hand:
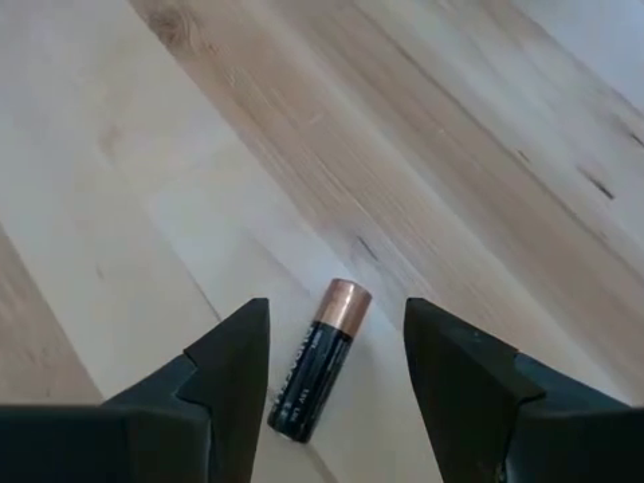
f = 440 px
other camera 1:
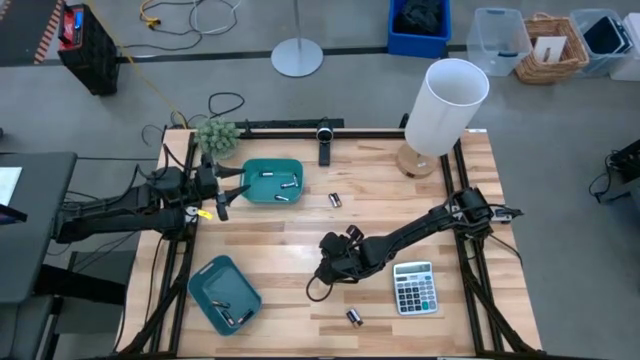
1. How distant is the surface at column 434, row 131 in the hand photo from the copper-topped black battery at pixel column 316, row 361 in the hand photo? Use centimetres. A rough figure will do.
around 10 cm
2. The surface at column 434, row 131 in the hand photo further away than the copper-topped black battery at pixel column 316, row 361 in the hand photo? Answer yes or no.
yes
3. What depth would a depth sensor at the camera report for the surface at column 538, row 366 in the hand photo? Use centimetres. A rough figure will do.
around 7 cm
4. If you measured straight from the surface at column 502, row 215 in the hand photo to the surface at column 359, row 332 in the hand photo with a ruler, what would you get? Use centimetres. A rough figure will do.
around 7 cm
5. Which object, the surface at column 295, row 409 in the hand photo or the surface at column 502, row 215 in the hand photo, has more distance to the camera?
the surface at column 502, row 215 in the hand photo
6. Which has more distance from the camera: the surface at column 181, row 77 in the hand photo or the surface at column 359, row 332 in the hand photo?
the surface at column 181, row 77 in the hand photo
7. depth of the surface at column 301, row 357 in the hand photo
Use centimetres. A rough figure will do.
around 13 cm
